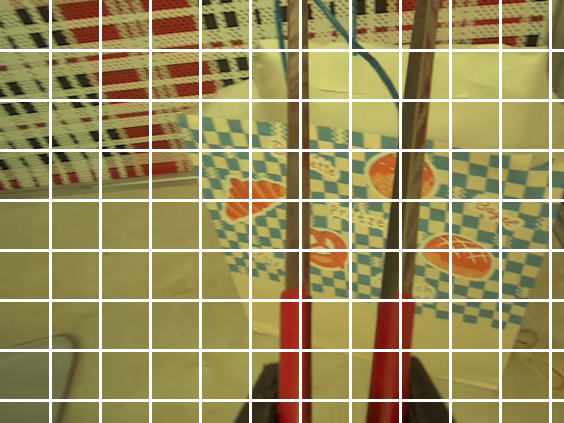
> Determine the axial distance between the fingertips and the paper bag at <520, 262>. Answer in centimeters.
16.2 cm
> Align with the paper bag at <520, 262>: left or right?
right
